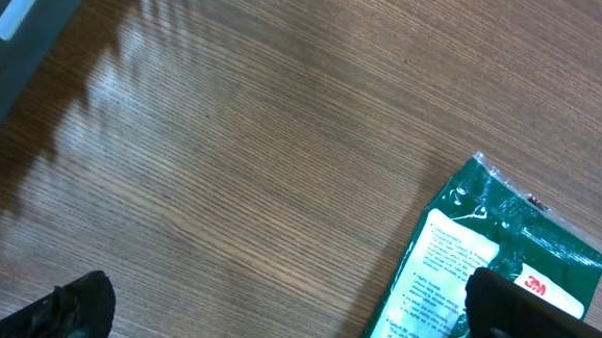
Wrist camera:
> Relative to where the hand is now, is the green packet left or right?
Right.
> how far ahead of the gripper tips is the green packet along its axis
0.118 m.
